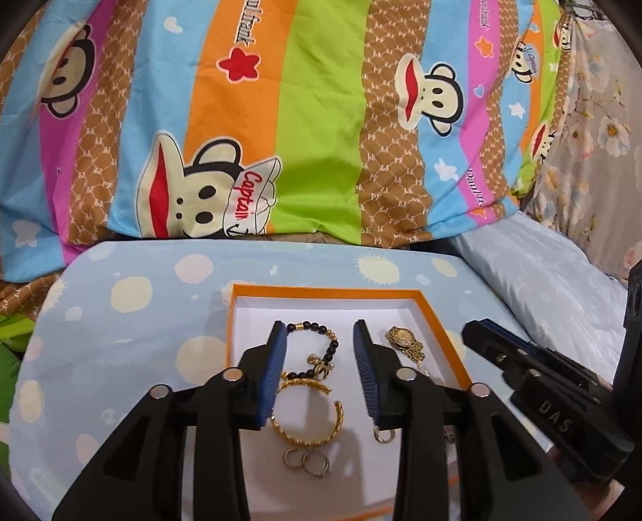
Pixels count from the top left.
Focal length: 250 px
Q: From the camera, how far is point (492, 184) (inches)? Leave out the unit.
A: 21.3
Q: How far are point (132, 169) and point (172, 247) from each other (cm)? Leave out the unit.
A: 13.7
